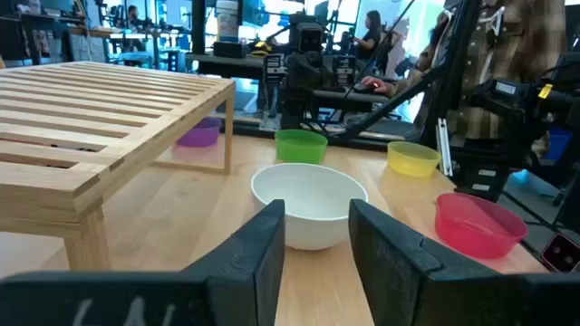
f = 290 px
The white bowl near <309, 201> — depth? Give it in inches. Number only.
16.5
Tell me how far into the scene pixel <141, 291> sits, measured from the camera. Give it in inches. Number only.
1.4
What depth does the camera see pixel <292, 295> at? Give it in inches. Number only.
11.7
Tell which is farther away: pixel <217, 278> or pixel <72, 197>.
pixel <72, 197>
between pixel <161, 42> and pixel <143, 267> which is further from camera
pixel <161, 42>
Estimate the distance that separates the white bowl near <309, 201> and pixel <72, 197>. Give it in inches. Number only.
12.2
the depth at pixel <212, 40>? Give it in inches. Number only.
50.2
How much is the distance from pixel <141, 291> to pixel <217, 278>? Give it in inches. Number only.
0.4
